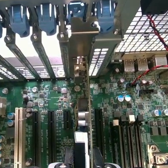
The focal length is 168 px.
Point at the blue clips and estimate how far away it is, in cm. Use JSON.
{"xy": [20, 15], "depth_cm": 11.1}
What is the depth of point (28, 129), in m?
0.220
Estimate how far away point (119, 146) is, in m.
0.210
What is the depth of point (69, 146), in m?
0.216
